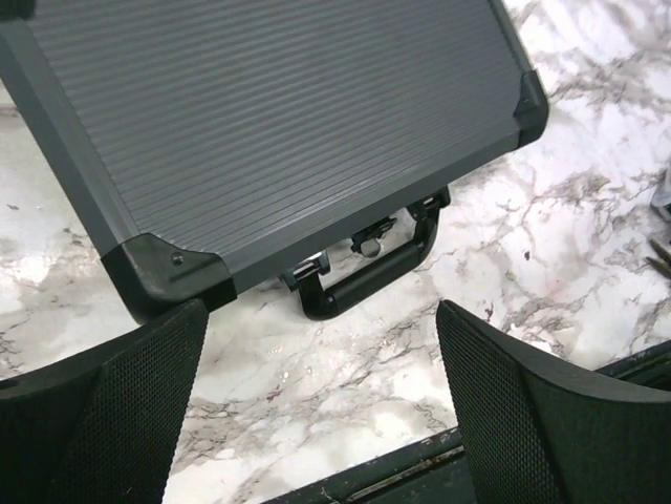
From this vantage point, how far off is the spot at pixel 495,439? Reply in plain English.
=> The camera is 95 millimeters from the spot at pixel 495,439.
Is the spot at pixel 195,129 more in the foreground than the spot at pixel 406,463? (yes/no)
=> yes
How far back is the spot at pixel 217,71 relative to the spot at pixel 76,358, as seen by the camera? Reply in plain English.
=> Close to 131 millimeters.
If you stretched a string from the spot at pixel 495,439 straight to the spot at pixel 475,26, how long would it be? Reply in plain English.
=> 297 millimeters
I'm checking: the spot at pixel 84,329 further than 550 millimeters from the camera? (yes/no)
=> no
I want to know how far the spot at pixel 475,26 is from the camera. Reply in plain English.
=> I'd say 296 millimeters.
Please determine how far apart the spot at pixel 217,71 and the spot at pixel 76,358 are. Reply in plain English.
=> 180 millimeters
